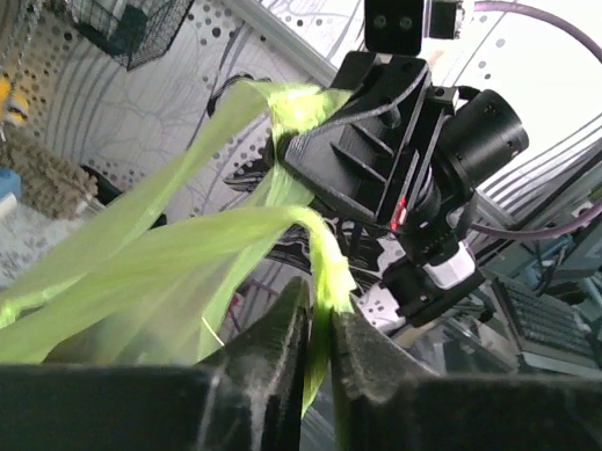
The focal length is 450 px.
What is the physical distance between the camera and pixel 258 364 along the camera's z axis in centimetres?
7.9

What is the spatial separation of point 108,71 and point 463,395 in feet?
2.96

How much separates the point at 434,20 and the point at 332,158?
143 mm

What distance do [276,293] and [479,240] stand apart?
443mm

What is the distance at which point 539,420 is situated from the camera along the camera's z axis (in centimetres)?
3.1

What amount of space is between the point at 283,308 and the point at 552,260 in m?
0.71

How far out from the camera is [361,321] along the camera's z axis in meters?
0.11

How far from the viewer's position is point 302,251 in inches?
36.73

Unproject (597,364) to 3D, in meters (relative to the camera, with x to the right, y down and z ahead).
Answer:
(0.630, 0.295, 0.908)

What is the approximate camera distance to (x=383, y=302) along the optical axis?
2.067 feet

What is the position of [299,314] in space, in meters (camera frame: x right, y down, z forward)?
(0.000, 0.022, 0.111)

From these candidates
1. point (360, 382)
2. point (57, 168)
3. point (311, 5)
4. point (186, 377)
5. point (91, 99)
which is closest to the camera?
point (186, 377)

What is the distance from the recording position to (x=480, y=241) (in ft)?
2.77

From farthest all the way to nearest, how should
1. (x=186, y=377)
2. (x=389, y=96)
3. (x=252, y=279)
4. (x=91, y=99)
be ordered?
(x=252, y=279)
(x=91, y=99)
(x=389, y=96)
(x=186, y=377)

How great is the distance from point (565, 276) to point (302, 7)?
61.8 cm

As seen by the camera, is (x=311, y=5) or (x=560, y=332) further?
(x=560, y=332)

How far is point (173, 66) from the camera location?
0.79 m

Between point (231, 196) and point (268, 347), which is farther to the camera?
point (231, 196)

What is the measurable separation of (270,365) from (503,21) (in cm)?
73.3

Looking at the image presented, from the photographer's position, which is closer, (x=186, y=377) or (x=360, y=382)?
(x=186, y=377)

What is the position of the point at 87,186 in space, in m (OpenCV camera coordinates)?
(-0.369, -0.068, 0.797)

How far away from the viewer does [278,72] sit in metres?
0.76

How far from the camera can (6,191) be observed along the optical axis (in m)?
0.69
